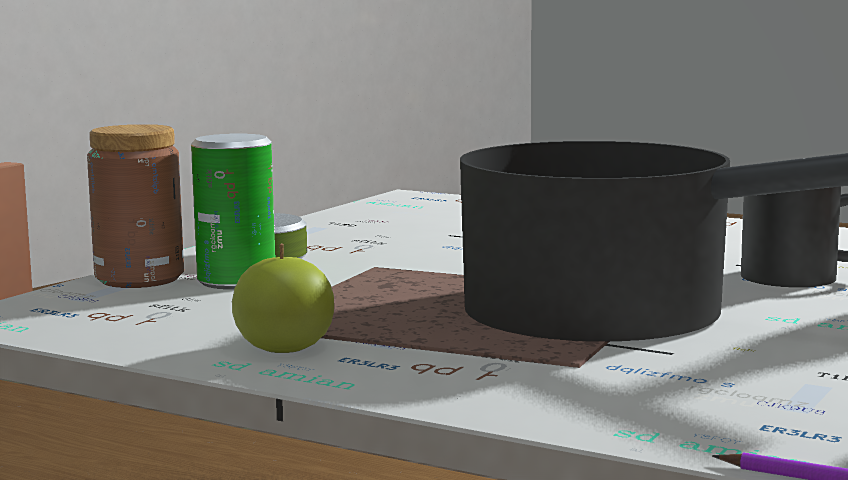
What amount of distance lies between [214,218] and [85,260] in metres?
3.54

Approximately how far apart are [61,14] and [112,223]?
3407 millimetres

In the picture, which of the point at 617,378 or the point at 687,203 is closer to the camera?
the point at 617,378

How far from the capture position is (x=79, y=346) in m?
0.96

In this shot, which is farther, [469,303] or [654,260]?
[469,303]

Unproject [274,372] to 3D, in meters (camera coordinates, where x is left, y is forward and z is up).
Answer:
(0.098, 0.898, -0.087)

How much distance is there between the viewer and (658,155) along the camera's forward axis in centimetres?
109.8

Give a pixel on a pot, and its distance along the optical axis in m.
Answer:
[608, 234], 0.934 m

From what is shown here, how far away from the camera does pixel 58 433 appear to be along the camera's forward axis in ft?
9.87

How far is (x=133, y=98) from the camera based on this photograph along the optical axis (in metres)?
4.59

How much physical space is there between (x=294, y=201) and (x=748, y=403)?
4.48 meters

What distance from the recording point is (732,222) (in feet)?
4.57

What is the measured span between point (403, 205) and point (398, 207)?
13 mm

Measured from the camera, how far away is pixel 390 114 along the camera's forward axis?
5615mm

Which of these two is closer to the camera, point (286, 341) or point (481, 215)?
point (286, 341)

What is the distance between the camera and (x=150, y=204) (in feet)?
3.68

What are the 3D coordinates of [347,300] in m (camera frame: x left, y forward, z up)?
(0.060, 1.075, -0.048)

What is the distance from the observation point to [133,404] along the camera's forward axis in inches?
35.99
